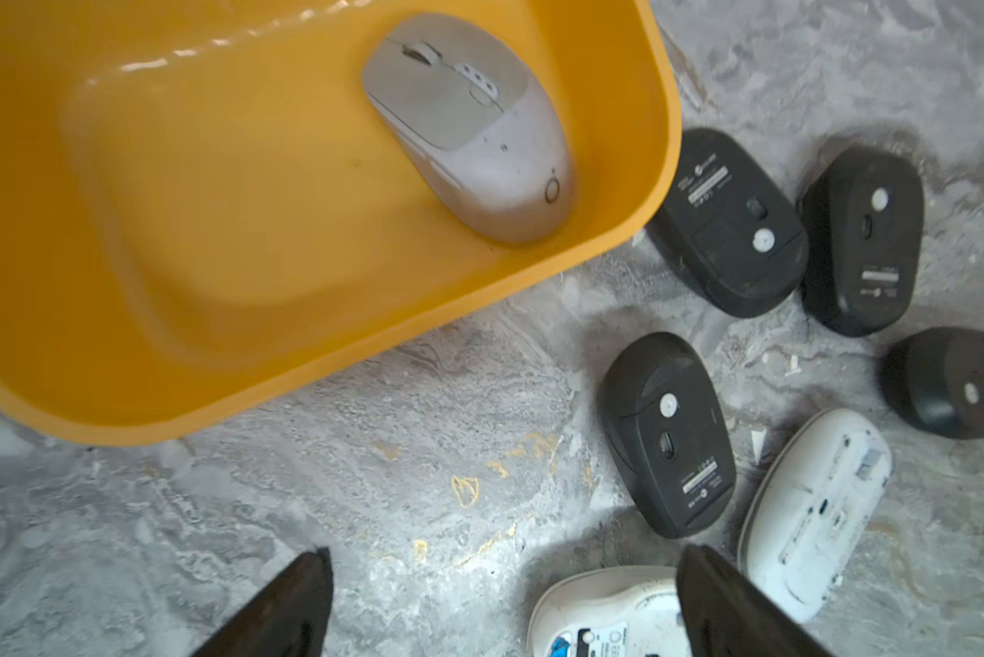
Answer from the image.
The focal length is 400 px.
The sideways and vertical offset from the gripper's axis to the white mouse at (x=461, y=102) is 1.7 centimetres to the left and 9.2 centimetres up.
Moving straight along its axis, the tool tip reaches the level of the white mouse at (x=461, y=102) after 12.0 centimetres.
